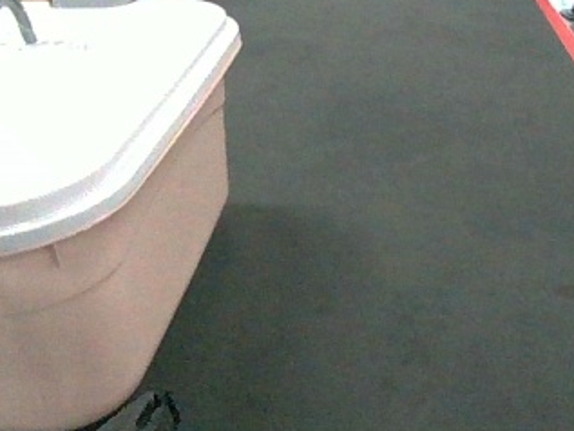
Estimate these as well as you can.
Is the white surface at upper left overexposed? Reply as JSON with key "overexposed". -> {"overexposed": true}
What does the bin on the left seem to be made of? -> The bin seems to be made of plastic.
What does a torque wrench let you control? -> How tightly a fastener is turned
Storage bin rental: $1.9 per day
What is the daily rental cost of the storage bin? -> The storage bin costs $1.9 per day to rent.
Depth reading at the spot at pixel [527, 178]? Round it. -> 0.63 meters.
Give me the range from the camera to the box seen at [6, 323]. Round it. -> 0.34 meters.
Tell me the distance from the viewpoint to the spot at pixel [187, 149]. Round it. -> 0.46 meters.
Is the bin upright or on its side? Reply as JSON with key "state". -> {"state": "upright"}
